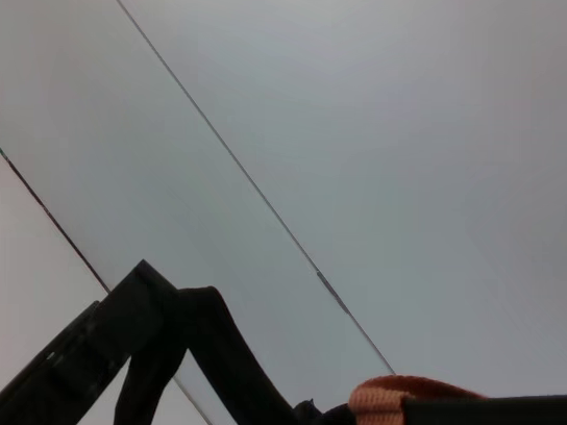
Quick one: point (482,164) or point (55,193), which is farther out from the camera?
Point (55,193)
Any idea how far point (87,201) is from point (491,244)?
About 535 millimetres
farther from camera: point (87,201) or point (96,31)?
Point (87,201)
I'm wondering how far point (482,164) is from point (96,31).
About 394 millimetres
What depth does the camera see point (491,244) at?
About 454 millimetres
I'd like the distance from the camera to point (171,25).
About 546 millimetres
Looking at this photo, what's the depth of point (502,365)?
About 509 millimetres
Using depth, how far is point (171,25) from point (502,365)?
About 394 millimetres
